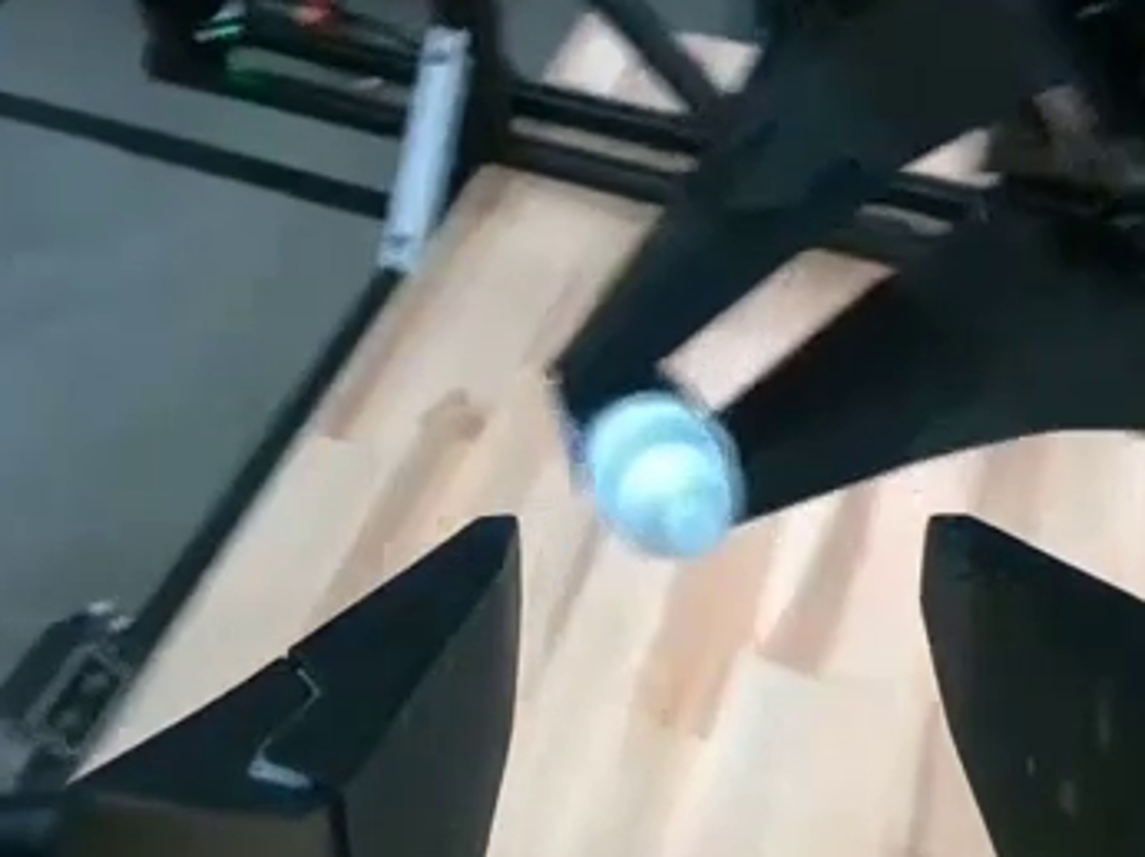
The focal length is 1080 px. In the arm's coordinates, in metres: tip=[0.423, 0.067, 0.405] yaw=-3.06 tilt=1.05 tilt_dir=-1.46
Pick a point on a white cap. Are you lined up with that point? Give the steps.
White cap: at (660, 451)
Where the gripper would land, going straight down: below the image
Offset right in the image ≈ -0.008 m
Offset up in the image ≈ 0.021 m
Image right, in the arm's axes = (cos(yaw), sin(yaw)) = (cos(-3.06), sin(-3.06)) = (-0.997, -0.082)
Image up, in the arm's axes = (-sin(yaw), cos(yaw)) = (0.082, -0.997)
Move = offset right * image right + offset up * image up = -0.008 * (-0.997, -0.082) + 0.021 * (0.082, -0.997) = (0.010, -0.020) m
New position = tip + move = (0.423, 0.067) + (0.010, -0.020) = (0.433, 0.047) m
Distance to move = sqrt(0.010^2 + (-0.020)^2) = 0.022 m
Lined up (within 0.02 m)? 0.022 >= 0.02, so no
